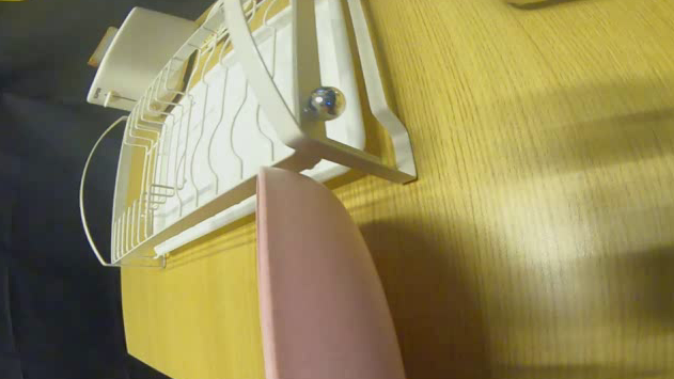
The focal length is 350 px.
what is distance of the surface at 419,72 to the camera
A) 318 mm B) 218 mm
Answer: B
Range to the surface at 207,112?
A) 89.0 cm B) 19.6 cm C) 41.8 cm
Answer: C
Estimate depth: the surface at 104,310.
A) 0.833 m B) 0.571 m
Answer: A
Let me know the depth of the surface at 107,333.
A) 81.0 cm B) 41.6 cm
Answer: A
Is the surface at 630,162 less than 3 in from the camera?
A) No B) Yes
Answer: A
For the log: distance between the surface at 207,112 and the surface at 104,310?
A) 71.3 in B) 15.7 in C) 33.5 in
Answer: C
